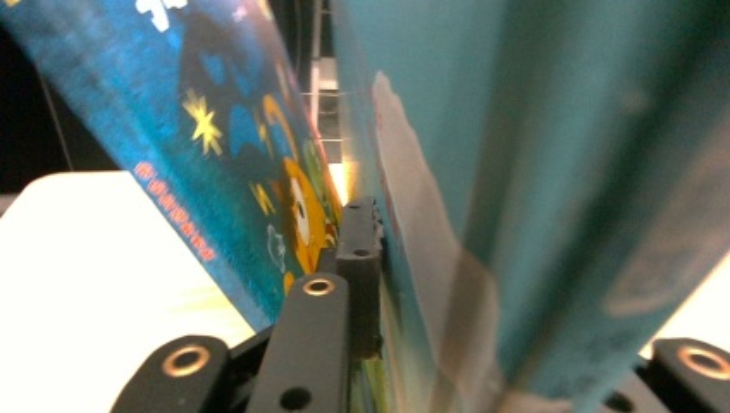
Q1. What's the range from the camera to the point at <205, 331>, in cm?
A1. 25.6 centimeters

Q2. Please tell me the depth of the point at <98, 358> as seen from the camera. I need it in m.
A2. 0.232 meters

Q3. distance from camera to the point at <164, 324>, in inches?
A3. 10.1 inches

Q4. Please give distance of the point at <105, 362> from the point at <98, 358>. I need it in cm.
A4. 0.6 centimeters

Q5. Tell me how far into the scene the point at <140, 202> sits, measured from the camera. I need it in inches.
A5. 14.1 inches

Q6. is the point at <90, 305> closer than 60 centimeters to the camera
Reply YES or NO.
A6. YES

